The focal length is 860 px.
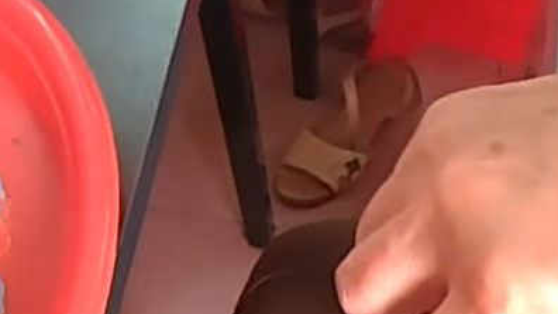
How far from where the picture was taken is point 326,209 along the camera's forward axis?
108.1cm

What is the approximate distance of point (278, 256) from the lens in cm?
51.3

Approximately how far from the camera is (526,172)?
19.6 centimetres

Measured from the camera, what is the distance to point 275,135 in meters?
1.17

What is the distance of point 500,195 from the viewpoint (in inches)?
7.57

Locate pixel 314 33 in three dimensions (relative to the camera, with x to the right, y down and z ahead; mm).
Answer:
(49, -170, 1175)

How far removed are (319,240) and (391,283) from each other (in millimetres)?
299

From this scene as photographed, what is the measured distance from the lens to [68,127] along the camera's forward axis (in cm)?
24.7

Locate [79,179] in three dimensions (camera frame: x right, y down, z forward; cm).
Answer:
(-5.6, 0.6, 23.9)

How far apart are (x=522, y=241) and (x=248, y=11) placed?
1.07 m

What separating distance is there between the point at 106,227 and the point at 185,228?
2.847ft

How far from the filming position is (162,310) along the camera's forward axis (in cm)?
108.0

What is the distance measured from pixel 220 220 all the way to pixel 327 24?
30.7 centimetres

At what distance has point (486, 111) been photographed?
21.8 cm

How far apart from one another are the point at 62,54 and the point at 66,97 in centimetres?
1.5

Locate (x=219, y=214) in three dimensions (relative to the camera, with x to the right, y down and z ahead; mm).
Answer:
(-76, 73, 1092)

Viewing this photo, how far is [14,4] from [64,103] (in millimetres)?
39

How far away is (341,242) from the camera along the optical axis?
514mm
